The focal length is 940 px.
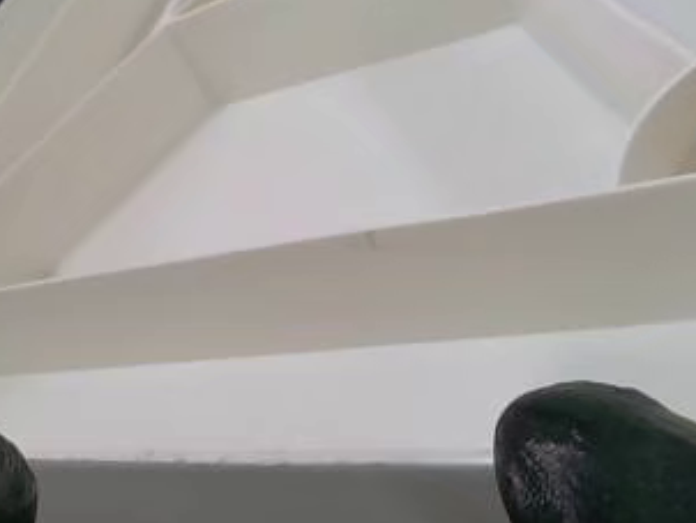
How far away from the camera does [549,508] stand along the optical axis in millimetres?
93

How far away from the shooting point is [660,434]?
0.08 metres

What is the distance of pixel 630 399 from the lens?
9.2 centimetres

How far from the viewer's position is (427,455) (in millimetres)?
115

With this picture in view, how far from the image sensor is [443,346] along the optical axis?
0.16m

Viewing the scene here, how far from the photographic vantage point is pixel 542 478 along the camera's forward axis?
0.311ft

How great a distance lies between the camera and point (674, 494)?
0.07 m
